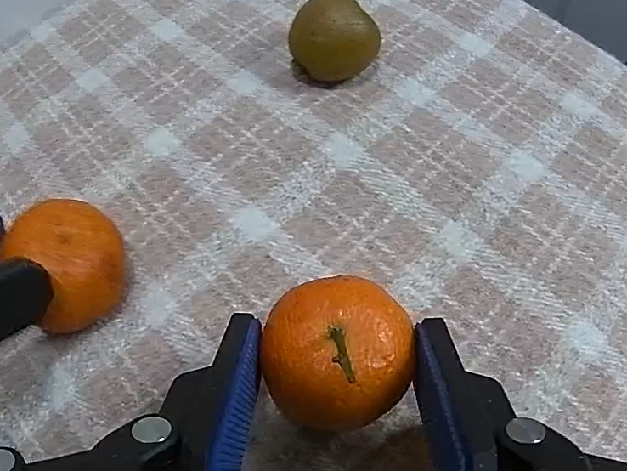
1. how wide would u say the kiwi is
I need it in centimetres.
3 centimetres
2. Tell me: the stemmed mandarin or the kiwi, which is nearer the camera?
The stemmed mandarin
